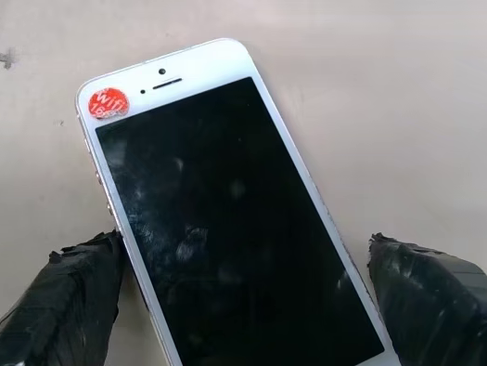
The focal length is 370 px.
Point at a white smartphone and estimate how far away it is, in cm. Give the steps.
Pixel: (235, 251)
Opposite edges: (141, 291), (331, 220)
Size in pixels = sqrt((331 - 141)^2 + (291 - 220)^2) = 203 px
Actual size: about 5.6 cm
Depth = focal length * actual size / size in pixels = 370 * 5.6 / 203 = 10.2 cm
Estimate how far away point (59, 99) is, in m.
0.117
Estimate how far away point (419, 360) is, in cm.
7.4
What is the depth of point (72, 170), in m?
0.111
